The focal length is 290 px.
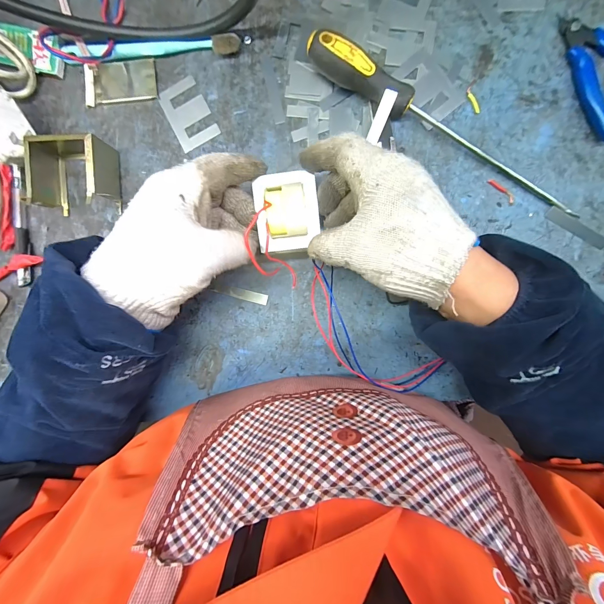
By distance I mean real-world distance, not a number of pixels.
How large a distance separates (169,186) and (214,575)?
222 mm

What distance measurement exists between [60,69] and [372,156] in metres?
0.352

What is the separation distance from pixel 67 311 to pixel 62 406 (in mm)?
73

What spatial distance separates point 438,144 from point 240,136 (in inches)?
7.94

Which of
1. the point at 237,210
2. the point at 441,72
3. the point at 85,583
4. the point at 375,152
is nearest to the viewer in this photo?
the point at 85,583

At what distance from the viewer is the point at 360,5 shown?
0.931ft

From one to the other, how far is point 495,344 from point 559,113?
25.7cm

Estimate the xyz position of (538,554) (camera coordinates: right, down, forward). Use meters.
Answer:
(0.123, 0.132, 0.151)

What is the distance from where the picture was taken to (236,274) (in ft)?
1.033

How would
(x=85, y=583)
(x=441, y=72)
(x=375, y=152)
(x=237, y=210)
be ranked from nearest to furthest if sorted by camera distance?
(x=85, y=583) → (x=375, y=152) → (x=237, y=210) → (x=441, y=72)

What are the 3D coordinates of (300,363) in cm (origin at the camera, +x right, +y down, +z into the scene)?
(-0.2, 6.7, 31.5)

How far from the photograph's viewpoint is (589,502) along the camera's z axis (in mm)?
180

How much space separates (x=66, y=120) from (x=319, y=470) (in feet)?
1.377

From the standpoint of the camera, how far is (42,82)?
1.017 feet

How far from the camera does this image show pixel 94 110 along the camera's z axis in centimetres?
31.0

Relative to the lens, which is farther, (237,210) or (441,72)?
(441,72)

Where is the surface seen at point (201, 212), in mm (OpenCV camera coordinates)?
(-73, -65, 211)

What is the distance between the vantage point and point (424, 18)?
0.922 feet

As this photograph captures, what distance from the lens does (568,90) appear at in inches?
10.90

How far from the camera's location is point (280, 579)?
4.53 inches

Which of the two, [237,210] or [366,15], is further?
[366,15]

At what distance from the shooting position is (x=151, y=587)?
0.450 feet

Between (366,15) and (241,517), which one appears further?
(366,15)
